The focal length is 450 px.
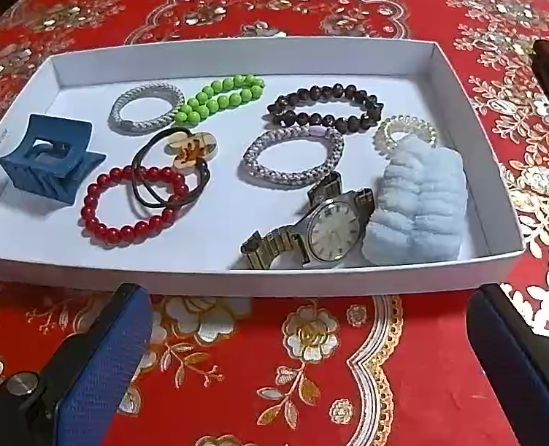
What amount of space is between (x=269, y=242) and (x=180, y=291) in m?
0.053

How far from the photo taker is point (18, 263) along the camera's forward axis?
0.722 feet

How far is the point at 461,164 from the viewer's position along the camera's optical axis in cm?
23.9

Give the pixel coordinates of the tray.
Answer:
[226, 279]

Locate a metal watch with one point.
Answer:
[325, 228]

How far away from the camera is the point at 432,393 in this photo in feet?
0.647

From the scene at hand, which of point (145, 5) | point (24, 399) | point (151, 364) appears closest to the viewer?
point (24, 399)

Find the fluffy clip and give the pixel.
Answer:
(420, 206)

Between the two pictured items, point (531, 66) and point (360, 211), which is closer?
point (360, 211)

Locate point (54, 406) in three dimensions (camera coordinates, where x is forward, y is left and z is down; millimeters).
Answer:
(73, 42, 36)

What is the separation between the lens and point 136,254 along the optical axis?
0.831 ft

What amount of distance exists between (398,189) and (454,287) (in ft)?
0.199

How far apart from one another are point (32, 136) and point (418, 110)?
284 mm

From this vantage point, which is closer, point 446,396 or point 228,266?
point 446,396

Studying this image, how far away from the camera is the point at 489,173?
0.248m

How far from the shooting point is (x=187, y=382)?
0.208 m

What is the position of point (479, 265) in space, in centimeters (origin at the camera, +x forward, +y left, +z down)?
(20.5, -10.0, 2.3)

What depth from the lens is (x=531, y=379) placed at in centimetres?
7.8

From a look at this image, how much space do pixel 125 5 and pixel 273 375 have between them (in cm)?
46.0

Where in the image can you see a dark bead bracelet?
[325, 108]

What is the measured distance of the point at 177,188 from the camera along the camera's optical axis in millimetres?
273
